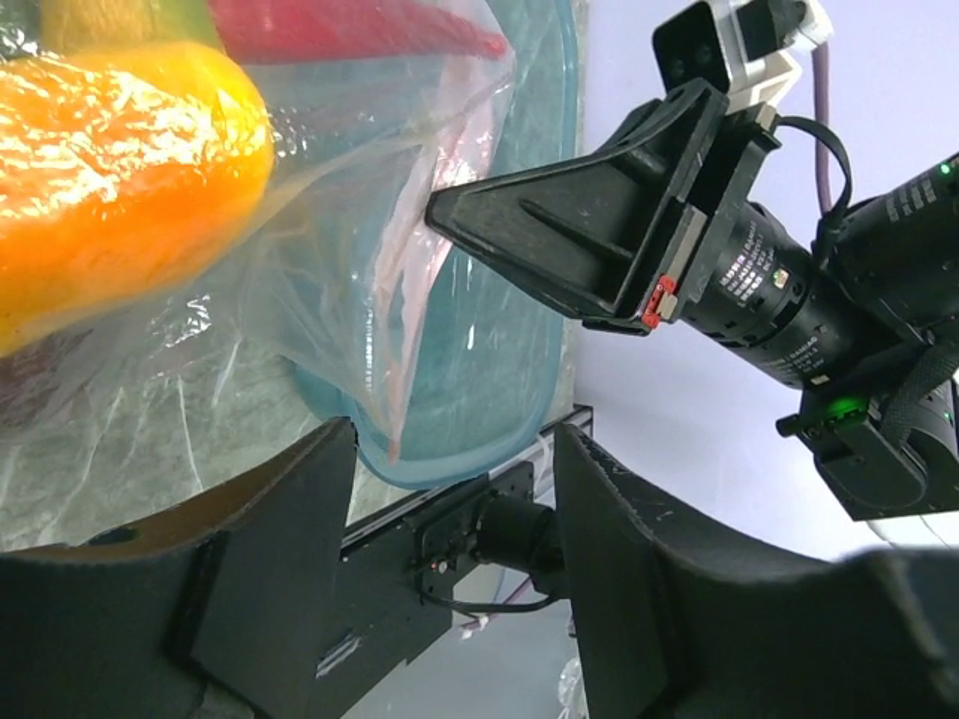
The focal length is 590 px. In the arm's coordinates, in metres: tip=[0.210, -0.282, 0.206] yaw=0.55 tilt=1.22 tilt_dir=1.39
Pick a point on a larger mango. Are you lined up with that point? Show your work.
Larger mango: pixel (138, 150)
Going straight down, the gripper lands at: (63, 377)
Gap right in the image ≈ -0.041 m, after correcting for the viewing angle (in raw pixels, the point is right of the landing spot)
Gap up in the image ≈ 0.070 m
Image right, in the arm's axes = (cos(yaw), sin(yaw)) = (cos(0.55), sin(0.55)) = (0.853, 0.523)
Image up, in the arm's axes = (-sin(yaw), cos(yaw)) = (-0.523, 0.853)
Move = gap right · image right + gap up · image up = -0.041 · (0.853, 0.523) + 0.070 · (-0.523, 0.853) = (-0.072, 0.038) m
Goal = tip + move = (0.210, -0.282) + (-0.072, 0.038) = (0.138, -0.244) m
Length of the move = √((-0.072)² + 0.038²) = 0.081 m
Lined up (within 0.02 m)? 0.081 ≥ 0.02, so no
